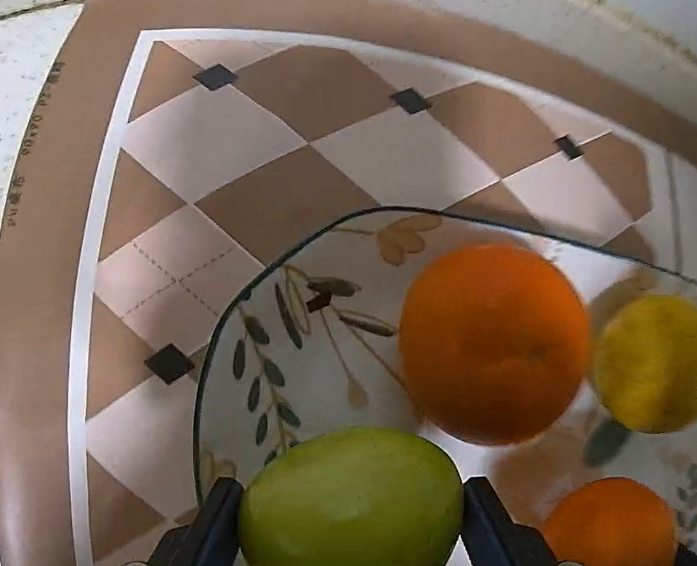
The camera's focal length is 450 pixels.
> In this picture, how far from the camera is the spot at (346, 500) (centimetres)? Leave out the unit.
9
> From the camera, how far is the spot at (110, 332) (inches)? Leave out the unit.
6
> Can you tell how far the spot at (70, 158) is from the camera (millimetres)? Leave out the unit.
153
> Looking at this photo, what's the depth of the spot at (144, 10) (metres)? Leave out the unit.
0.17
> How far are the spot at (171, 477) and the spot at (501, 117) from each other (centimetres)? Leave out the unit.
21
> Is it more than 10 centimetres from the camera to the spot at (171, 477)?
Yes.
